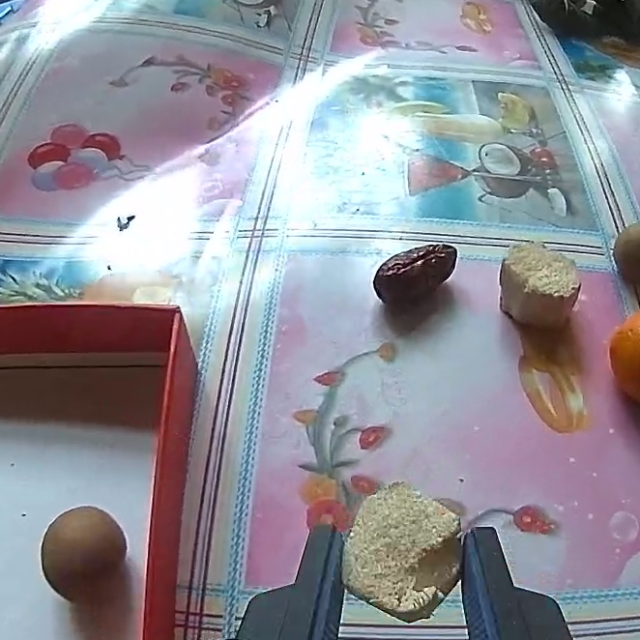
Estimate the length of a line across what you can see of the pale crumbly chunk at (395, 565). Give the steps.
True size: about 2.5 cm
Endpoints: (374, 607), (432, 498)
Apparent size = sqrt((432 - 374)^2 + (607 - 498)^2) = 123 px
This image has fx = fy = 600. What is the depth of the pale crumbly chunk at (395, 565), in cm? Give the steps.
Distance = focal length * true size / apparent size = 600 * 2.5 / 123 = 12.2 cm
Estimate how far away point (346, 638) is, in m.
0.150
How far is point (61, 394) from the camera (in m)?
0.175
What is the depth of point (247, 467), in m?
0.174
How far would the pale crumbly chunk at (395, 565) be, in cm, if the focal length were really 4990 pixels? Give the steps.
Distance = focal length * true size / apparent size = 4990 * 2.5 / 123 = 101.4 cm
